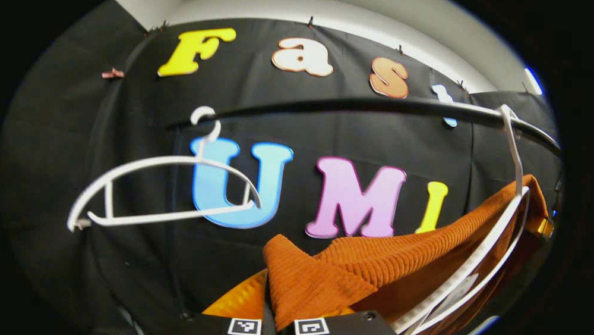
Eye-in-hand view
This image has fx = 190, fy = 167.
Locate the black rail and estimate the distance from the camera (mm).
column 343, row 106, 175 millimeters
